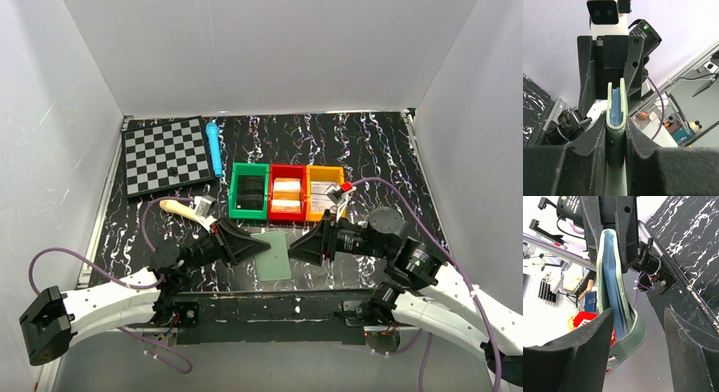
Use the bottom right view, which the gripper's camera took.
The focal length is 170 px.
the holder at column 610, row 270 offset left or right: 0.02 m left
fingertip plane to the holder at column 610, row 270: 0.02 m
